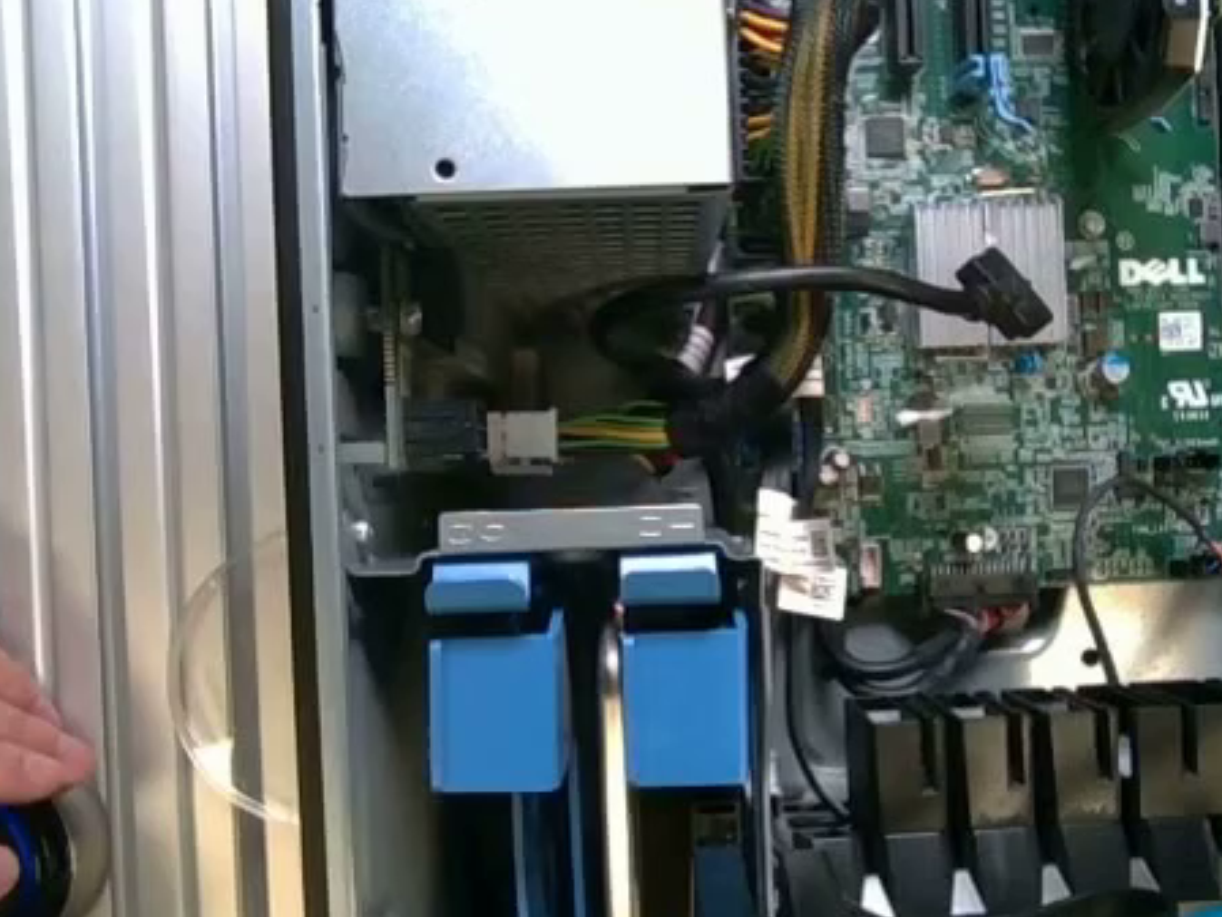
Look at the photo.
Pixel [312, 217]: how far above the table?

Its height is 17.3cm.

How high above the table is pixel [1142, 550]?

Its height is 1.6cm.

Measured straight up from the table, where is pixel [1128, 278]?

Its height is 1.7cm.

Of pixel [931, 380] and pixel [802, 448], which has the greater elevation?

Pixel [802, 448] is higher.

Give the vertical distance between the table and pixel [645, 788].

It's 15.7cm up.

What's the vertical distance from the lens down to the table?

It's 34.3cm up.

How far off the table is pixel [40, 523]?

It's 0.0cm up.

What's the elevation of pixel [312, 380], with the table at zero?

It's 17.4cm up.

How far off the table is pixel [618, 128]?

Its height is 16.9cm.

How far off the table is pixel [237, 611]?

Its height is 0.0cm.

